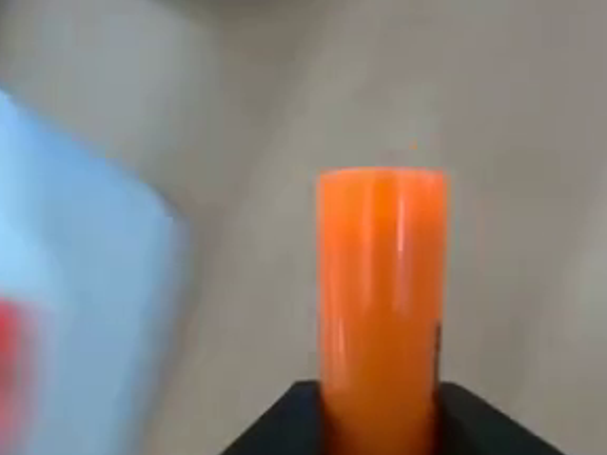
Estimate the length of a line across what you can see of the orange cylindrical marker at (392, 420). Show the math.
True span ≈ 1.5 cm
Edges: (323, 420), (435, 420)
Span in the image = 435 - 323 = 112 px
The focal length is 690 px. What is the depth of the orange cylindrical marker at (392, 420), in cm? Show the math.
Depth = focal length * true span / span in the image = 690 * 1.5 / 112 = 9.2 cm
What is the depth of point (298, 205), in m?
0.21
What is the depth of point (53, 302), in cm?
23.1
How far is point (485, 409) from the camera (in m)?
0.10
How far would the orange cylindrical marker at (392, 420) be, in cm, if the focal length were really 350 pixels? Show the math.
Depth = focal length * true span / span in the image = 350 * 1.5 / 112 = 4.7 cm
